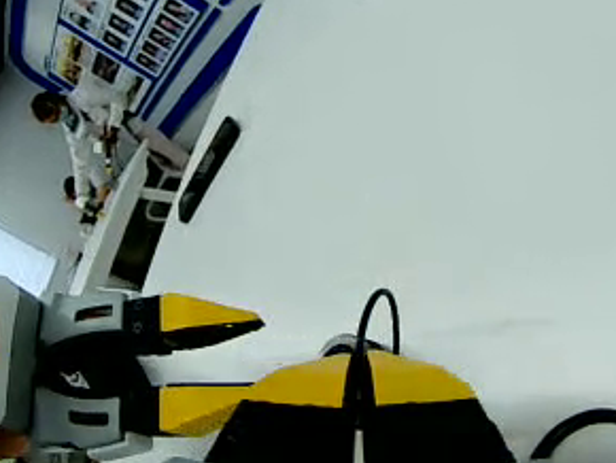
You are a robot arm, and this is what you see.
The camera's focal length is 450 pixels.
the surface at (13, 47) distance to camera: 336.3 cm.
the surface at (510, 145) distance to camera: 18.5 cm.
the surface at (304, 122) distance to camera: 40.6 cm.
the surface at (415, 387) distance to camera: 9.3 cm.
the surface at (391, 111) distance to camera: 28.4 cm.
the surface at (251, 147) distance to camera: 51.5 cm.
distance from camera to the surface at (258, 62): 68.9 cm.
